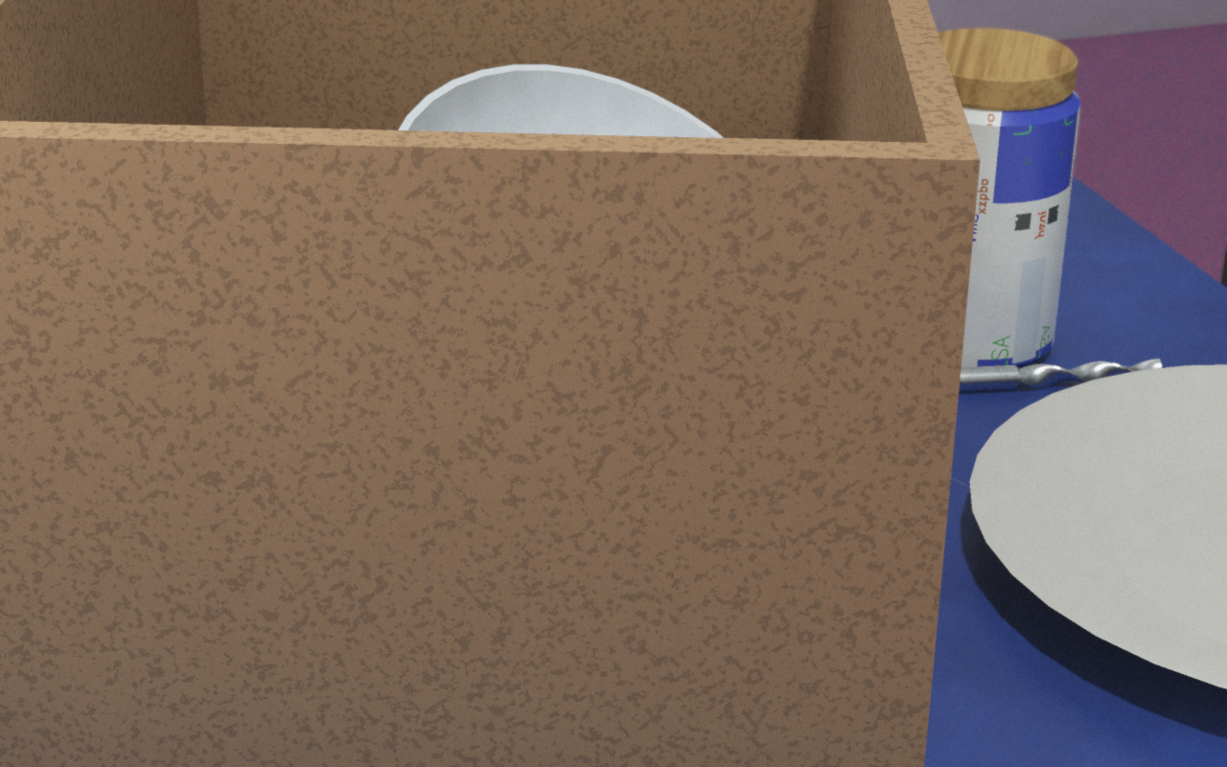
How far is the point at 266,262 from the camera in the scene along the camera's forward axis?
0.58 meters

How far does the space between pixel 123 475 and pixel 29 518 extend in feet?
0.10

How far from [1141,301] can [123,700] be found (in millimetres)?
562

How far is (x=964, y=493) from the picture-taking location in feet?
2.81

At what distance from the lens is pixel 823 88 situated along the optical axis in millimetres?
958

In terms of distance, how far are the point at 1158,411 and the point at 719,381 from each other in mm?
355

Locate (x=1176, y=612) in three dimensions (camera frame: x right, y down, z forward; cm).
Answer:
(19.9, 8.1, 77.2)

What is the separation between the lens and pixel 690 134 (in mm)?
866

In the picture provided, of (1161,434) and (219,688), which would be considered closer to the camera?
(219,688)

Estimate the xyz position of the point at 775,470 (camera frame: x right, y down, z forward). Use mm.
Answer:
(45, 24, 603)

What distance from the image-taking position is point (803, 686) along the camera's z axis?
2.081ft

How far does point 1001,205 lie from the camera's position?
91.0 centimetres

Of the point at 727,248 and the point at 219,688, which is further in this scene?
the point at 219,688

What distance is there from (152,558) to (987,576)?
323 millimetres

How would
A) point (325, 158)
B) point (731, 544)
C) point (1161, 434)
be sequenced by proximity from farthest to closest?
point (1161, 434) > point (731, 544) > point (325, 158)

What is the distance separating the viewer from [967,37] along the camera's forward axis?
3.070ft

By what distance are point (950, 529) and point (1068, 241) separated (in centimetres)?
30.5

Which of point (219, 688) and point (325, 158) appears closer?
point (325, 158)

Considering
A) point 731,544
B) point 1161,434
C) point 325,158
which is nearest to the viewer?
point 325,158

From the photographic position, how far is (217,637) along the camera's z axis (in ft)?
2.08

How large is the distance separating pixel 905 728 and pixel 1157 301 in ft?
1.46

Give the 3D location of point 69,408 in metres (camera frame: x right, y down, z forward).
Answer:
(-0.150, 0.007, 0.602)

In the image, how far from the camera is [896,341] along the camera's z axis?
23.01 inches
